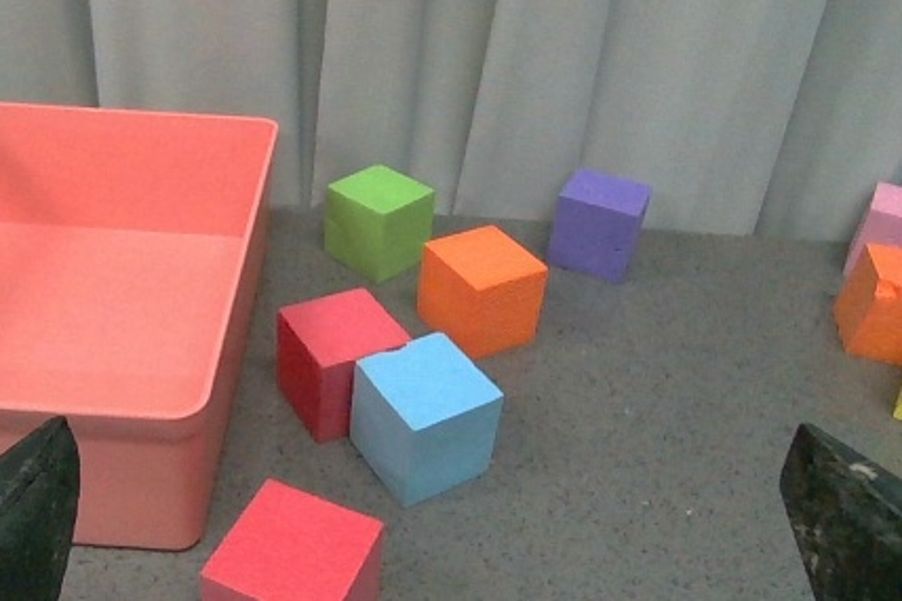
Straight-line range from the fingertips to the resting blue block @ <424, 405>: 332 millimetres.
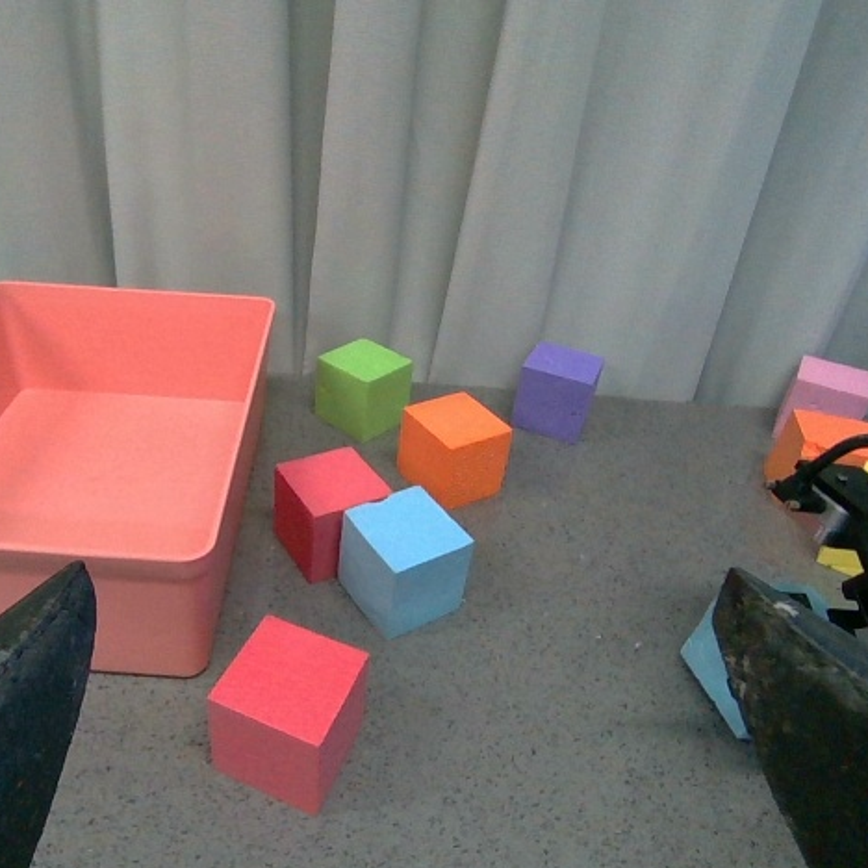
Straight-line range from the fingertips to the resting blue block @ <403, 551>: 332 millimetres.
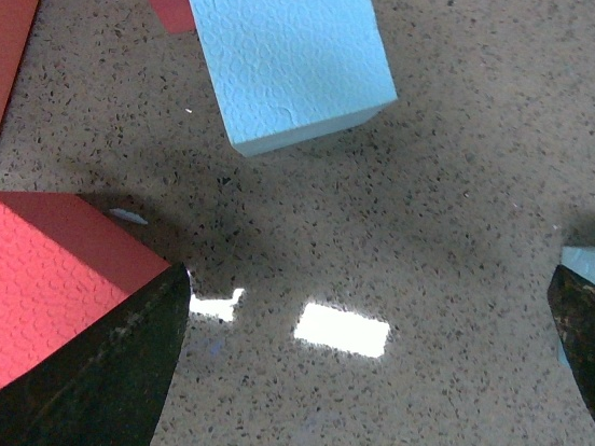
Straight-line range from the fingertips to the resting blue block @ <286, 17>: 88 millimetres.
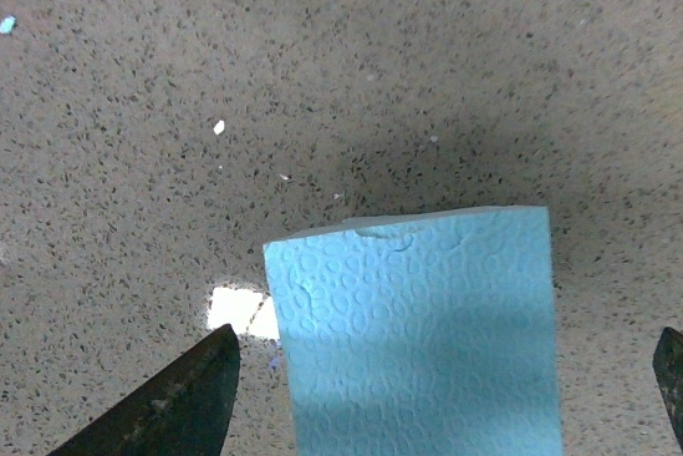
Straight-line range from the fingertips to the resting blue block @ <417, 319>: 8 millimetres.
